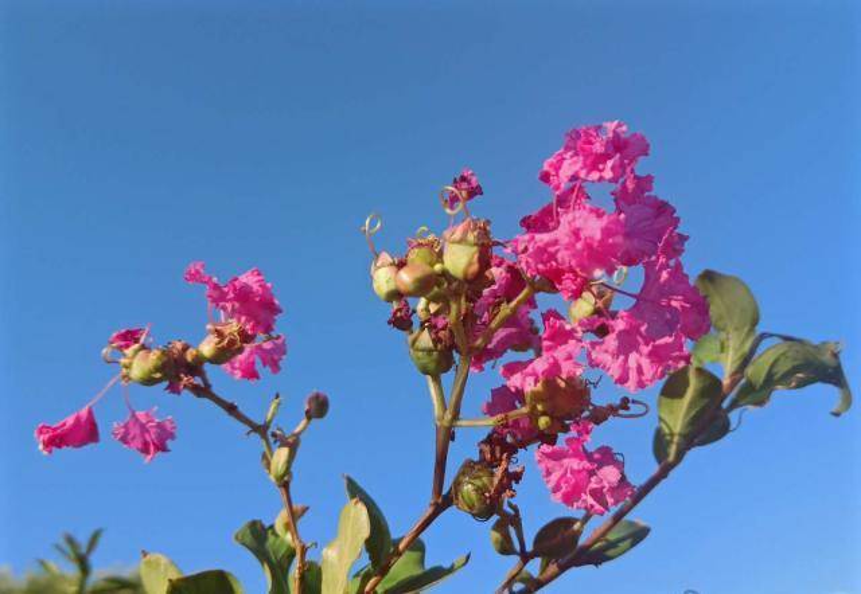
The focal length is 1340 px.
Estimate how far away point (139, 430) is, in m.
0.273
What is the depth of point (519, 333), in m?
0.252
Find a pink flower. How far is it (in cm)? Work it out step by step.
Location: (650, 328)
Edge pixels: (611, 376), (689, 281)
Span in the image = √((689 - 611)² + (376 - 281)²) = 123 px
True span ≈ 2.2 cm
Distance = focal length × true span / span in the image = 1340 × 2.2 / 123 = 24.0 cm
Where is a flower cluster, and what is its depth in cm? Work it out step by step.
Location: (560, 346)
Edge pixels: (511, 491), (581, 128)
Span in the image = √((581 - 511)² + (491 - 128)²) = 370 px
True span ≈ 6.7 cm
Distance = focal length × true span / span in the image = 1340 × 6.7 / 370 = 24.3 cm
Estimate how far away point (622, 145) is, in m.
0.247
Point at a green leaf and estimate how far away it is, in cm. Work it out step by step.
Location: (793, 372)
Edge pixels: (739, 387), (842, 367)
Span in the image = √((842 - 739)² + (387 - 367)²) = 105 px
True span ≈ 2.0 cm
Distance = focal length × true span / span in the image = 1340 × 2.0 / 105 = 25.5 cm
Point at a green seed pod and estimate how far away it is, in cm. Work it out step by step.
Location: (467, 249)
Edge pixels: (460, 280), (475, 219)
Span in the image = √((475 - 460)² + (280 - 219)²) = 63 px
True span ≈ 1.1 cm
Distance = focal length × true span / span in the image = 1340 × 1.1 / 63 = 23.4 cm
